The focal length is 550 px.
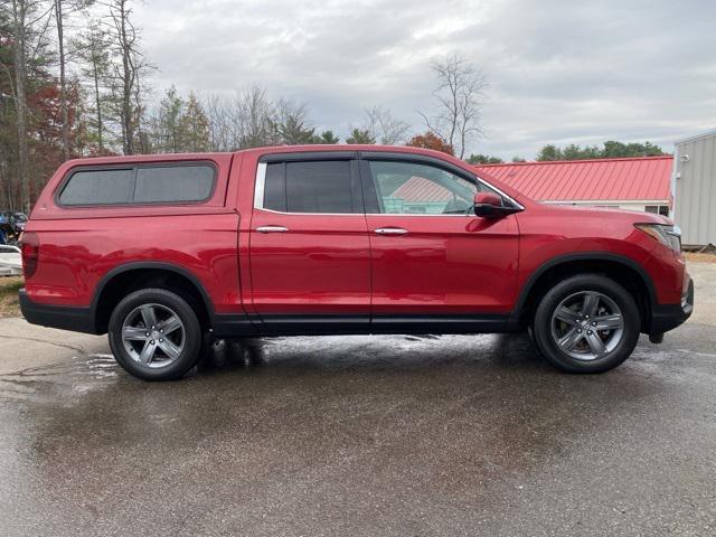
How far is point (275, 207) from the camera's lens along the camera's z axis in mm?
4504

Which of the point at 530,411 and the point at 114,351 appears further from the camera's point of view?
the point at 114,351

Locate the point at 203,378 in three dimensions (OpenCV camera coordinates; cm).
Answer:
(-135, 96, 480)

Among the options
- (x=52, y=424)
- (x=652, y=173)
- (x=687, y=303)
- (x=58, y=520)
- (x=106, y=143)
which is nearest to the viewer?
(x=58, y=520)

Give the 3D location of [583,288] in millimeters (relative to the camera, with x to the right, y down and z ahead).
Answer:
(1829, 159, 4477)

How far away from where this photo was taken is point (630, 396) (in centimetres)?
411

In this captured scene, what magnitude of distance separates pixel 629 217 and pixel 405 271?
1.85 meters

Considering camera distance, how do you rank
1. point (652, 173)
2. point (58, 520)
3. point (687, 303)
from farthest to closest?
point (652, 173) → point (687, 303) → point (58, 520)

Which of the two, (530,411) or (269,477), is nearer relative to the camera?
(269,477)

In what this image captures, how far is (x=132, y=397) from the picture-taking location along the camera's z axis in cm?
433

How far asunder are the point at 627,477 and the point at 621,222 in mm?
2218

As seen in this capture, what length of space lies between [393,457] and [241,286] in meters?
1.98

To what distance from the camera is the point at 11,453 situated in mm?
3389

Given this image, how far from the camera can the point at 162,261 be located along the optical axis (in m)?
4.49

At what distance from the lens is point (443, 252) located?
14.4 ft

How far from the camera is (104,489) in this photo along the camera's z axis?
2902mm

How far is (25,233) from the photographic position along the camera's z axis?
4.63m

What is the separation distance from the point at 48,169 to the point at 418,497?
127 ft

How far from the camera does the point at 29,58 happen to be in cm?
2911

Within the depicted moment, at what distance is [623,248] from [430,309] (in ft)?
5.26

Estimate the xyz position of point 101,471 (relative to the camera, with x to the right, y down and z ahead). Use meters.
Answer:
(-1.45, 1.15, 3.11)

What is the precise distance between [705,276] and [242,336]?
31.9ft

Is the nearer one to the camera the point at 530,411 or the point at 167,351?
the point at 530,411
